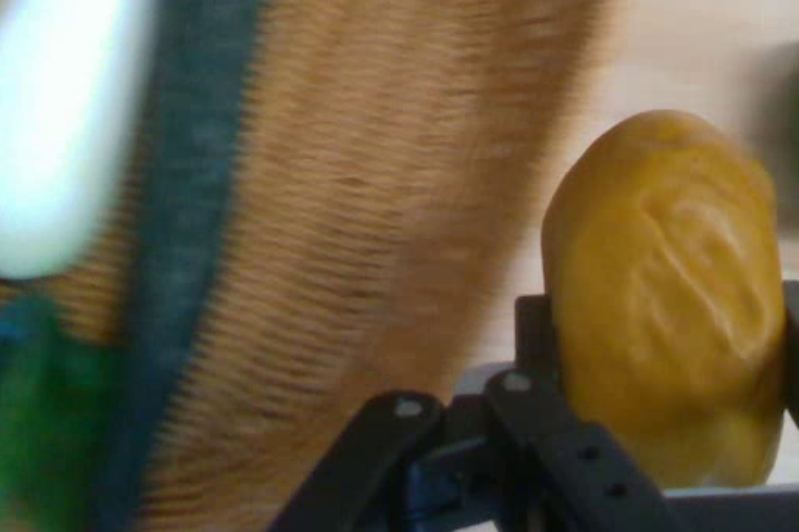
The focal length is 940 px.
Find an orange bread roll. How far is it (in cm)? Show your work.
Pixel: (671, 278)
Edge pixels: (552, 310), (782, 293)
Size in the image = √((782 − 552)² + (310 − 293)²) = 231 px
Real size ≈ 4.0 cm
Distance from the camera = focal length × real size / size in the image = 940 × 4.0 / 231 = 16.3 cm
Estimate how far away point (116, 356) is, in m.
0.349
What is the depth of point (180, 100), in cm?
32.7
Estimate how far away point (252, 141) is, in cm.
37.3
